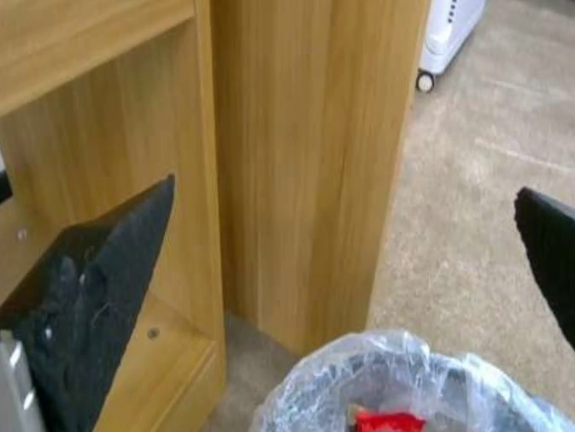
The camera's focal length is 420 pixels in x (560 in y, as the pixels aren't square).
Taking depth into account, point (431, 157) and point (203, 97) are 71.7 centimetres apart.
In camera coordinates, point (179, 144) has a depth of 44.3 centimetres.
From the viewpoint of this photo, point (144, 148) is 47.7 centimetres away.
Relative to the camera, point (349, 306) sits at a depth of 54.5 centimetres.
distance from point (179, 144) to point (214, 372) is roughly 24.1 centimetres
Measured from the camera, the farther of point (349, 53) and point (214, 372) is point (214, 372).
